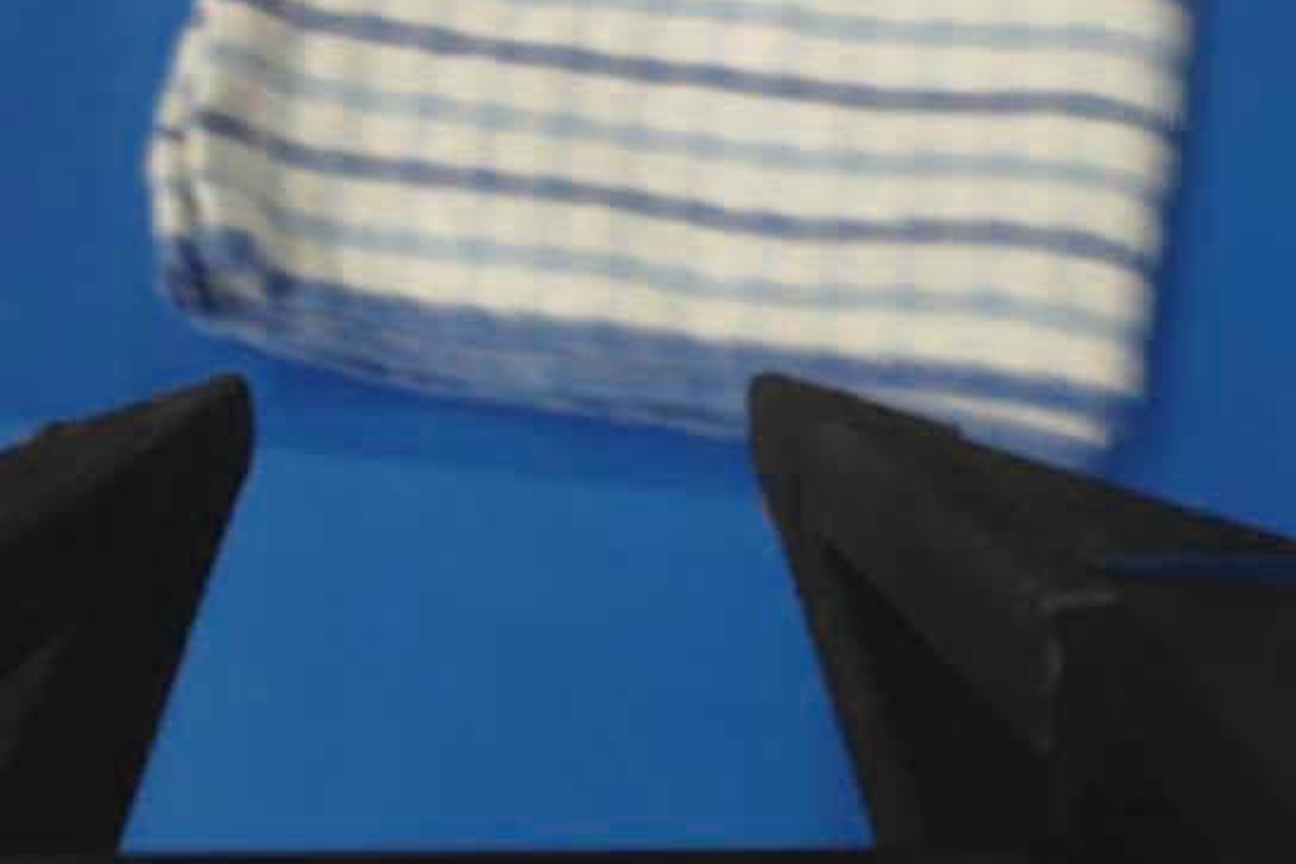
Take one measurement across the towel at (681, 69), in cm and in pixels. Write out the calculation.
Actual span ≈ 18.3 cm
Edges: (187, 29), (1180, 111)
Apparent span = √((1180 − 187)² + (111 − 29)²) = 996 px
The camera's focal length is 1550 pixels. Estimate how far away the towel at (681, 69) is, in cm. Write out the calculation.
Depth = focal length × actual span / apparent span = 1550 × 18.3 / 996 = 28.5 cm
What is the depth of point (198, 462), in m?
0.139
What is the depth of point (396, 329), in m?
0.280
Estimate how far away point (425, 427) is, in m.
0.284
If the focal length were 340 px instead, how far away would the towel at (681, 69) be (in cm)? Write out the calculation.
Depth = focal length × actual span / apparent span = 340 × 18.3 / 996 = 6.2 cm
